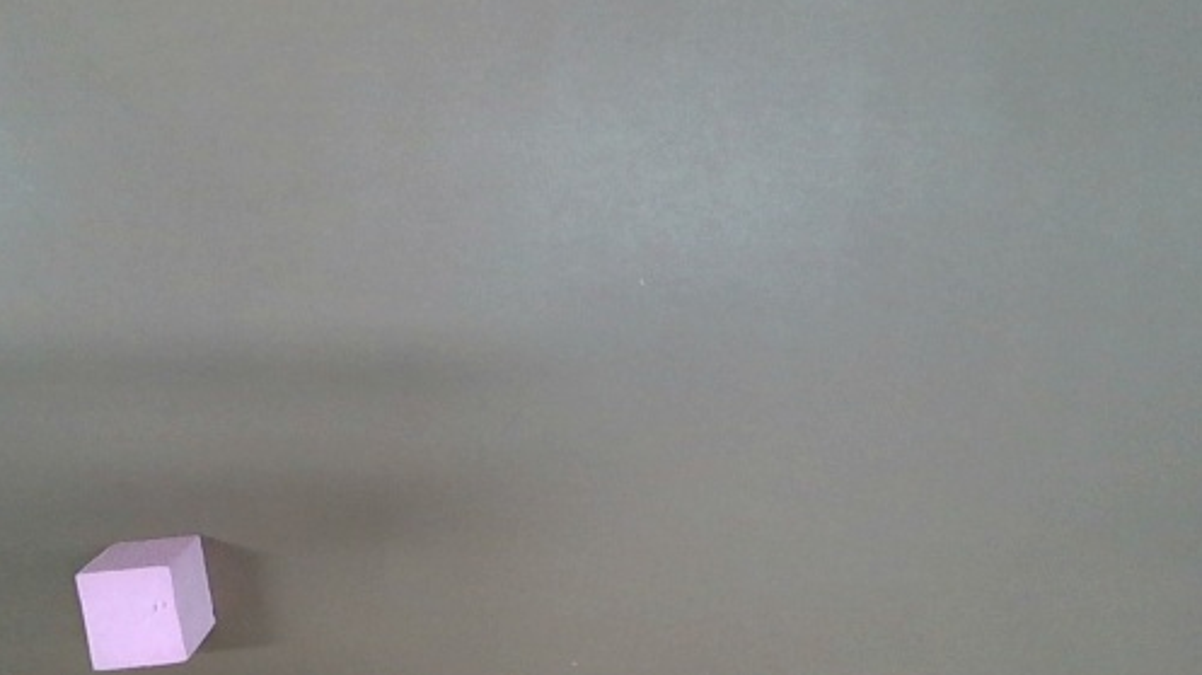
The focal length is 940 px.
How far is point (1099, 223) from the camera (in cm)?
57.9
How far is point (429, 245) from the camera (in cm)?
59.5
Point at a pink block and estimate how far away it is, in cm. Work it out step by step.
Location: (146, 593)
Endpoints: (84, 613), (208, 593)
Size in pixels = √((208 − 84)² + (613 − 593)²) = 126 px
Actual size ≈ 7.5 cm
Distance from the camera = focal length × actual size ÷ size in pixels = 940 × 7.5 ÷ 126 = 56.0 cm
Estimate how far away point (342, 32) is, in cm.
58.1
